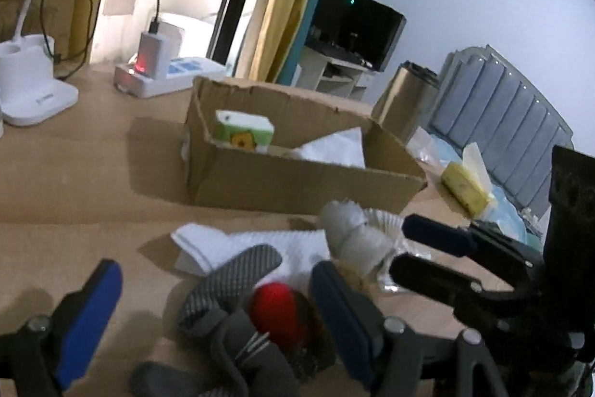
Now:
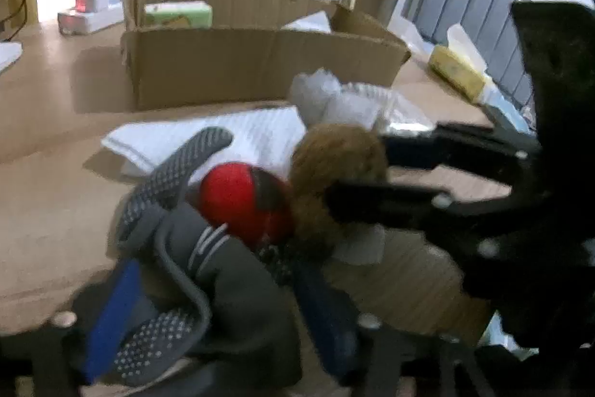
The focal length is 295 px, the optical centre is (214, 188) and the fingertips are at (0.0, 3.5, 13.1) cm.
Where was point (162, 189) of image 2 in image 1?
[225, 294]
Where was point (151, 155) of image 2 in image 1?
[213, 259]
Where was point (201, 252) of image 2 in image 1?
[248, 351]
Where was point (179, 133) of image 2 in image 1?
[233, 244]
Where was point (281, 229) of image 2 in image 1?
[308, 340]
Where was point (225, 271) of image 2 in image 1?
[265, 368]
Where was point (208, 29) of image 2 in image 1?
[271, 154]
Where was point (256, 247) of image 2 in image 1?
[289, 351]
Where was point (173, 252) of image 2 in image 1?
[228, 347]
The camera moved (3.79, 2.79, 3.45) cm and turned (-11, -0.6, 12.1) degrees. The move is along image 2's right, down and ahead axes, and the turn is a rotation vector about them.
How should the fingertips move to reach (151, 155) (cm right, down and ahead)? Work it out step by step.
Same point in image 1: (213, 259)
Lens distortion: small
Corrected for the turn = (213, 259) rotated by (11, 0.6, -12.1) degrees = (225, 200)
Parallax in x = 225 - 151 = 74 px
Pixels from centre = 225 - 214 = 11 px
Depth = (focal length × move right - pixels from centre × move ahead) / parallax = (295 × 3.79 - 11 × 3.45) / 74 = (1118.05 - 37.95) / 74 = 1080.1 / 74 = 14.6 cm
Right of the camera = (x - centre x) × depth / focal length = (151 - 214) × 14.6 / 295 = -3.1 cm
Down from the camera = (y - centre y) × depth / focal length = (155 - 188) × 14.6 / 295 = -1.6 cm
From the fingertips = (right, down, depth) - fingertips = (-3.1, -1.6, 14.6) - (0.0, 3.5, 13.1) = (-3.1, -5.1, 1.5) cm
Would closing now pinch that exact spot? no
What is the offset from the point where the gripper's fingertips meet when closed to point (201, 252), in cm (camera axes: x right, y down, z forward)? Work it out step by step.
Same point in image 1: (248, 351)
Lens distortion: too large to triangulate
Depth ≈ 11.7 cm
Right of the camera = (x - centre x) × depth / focal length = (201 - 214) × 11.7 / 295 = -0.5 cm
Down from the camera = (y - centre y) × depth / focal length = (252 - 188) × 11.7 / 295 = 2.5 cm
From the fingertips = (right, down, depth) - fingertips = (-0.5, 2.5, 11.7) - (0.0, 3.5, 13.1) = (-0.5, -1.0, -1.4) cm
Would closing now pinch that exact spot? maybe
